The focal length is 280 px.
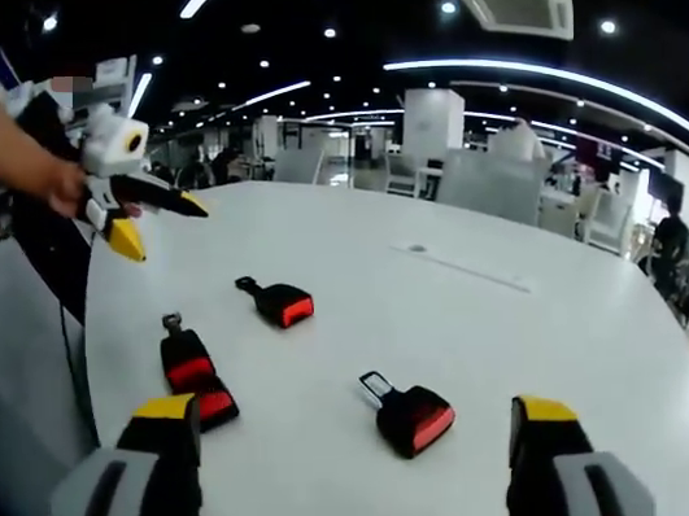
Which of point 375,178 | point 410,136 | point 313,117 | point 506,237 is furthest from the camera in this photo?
point 313,117

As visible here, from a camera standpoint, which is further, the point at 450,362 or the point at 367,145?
the point at 367,145

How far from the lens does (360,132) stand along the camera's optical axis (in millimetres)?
6072

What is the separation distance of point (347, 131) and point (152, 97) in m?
4.61

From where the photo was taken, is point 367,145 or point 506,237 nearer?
point 506,237

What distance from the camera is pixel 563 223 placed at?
2.08 m

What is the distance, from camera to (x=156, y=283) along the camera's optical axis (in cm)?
41.1

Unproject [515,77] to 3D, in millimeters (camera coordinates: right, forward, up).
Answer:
(3022, 3403, 3334)

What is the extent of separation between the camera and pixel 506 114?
4.71 metres

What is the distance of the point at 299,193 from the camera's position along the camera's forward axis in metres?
1.22

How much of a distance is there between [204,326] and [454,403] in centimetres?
29.9

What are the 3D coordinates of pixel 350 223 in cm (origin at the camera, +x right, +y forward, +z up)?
(1.8, 74.9, 9.4)

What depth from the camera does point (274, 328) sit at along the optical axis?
0.31 m

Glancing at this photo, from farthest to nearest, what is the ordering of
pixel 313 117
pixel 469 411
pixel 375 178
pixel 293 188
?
pixel 313 117, pixel 375 178, pixel 293 188, pixel 469 411

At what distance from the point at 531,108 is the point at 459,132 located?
2.05 metres

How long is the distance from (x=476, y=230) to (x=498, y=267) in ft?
0.93

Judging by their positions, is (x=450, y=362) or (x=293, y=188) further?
(x=293, y=188)

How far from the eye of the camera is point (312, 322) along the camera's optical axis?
0.33 m

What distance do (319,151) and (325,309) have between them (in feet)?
4.76

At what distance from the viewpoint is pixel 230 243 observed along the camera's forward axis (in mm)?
601

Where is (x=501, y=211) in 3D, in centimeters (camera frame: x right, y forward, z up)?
(61.3, 94.6, 19.2)

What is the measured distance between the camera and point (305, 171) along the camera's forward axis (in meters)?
1.63

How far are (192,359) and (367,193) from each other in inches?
43.09
